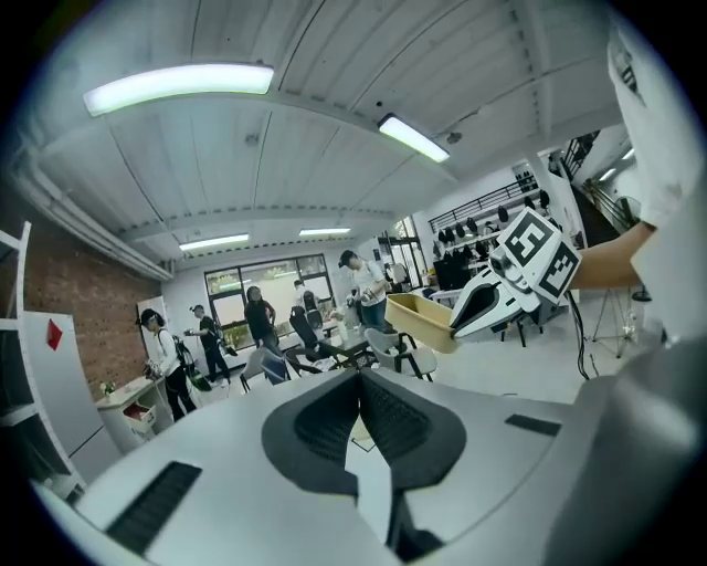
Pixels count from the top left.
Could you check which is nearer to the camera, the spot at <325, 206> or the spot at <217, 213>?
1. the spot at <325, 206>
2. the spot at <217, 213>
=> 2. the spot at <217, 213>
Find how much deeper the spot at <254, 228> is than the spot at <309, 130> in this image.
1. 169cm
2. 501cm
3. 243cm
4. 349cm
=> 1. 169cm
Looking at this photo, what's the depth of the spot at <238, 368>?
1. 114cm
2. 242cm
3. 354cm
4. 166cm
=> 3. 354cm
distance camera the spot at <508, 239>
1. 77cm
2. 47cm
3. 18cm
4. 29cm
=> 3. 18cm
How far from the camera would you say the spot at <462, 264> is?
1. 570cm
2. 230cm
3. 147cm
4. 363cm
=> 2. 230cm
